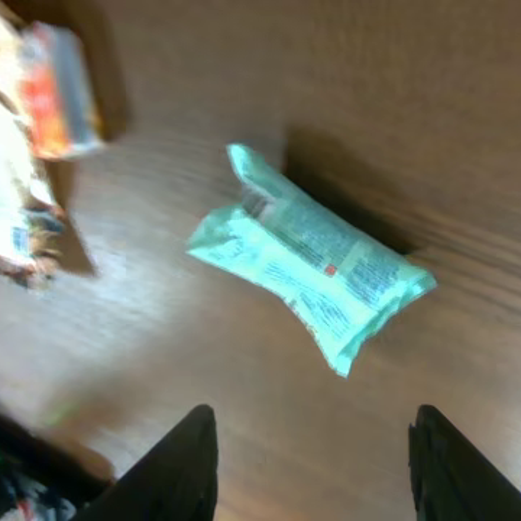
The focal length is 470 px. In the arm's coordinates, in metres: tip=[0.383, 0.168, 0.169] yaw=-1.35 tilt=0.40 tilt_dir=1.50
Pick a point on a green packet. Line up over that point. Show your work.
Green packet: pixel (274, 239)
Where the gripper would land: (434, 228)
Gap right in the picture ≈ -0.075 m
Gap up in the picture ≈ -0.004 m
Picture right, in the arm's axes = (cos(yaw), sin(yaw)) = (cos(-1.35), sin(-1.35)) = (0.219, -0.976)
Picture up, in the arm's axes = (-sin(yaw), cos(yaw)) = (0.976, 0.219)
Move = gap right * picture right + gap up * picture up = -0.075 * (0.219, -0.976) + (-0.004) * (0.976, 0.219) = (-0.020, 0.072) m
Goal = tip + move = (0.383, 0.168) + (-0.020, 0.072) = (0.363, 0.240) m
Distance to move = sqrt((-0.020)^2 + 0.072^2) = 0.075 m
Already lined up (within 0.02 m)? 0.075 >= 0.02, so no
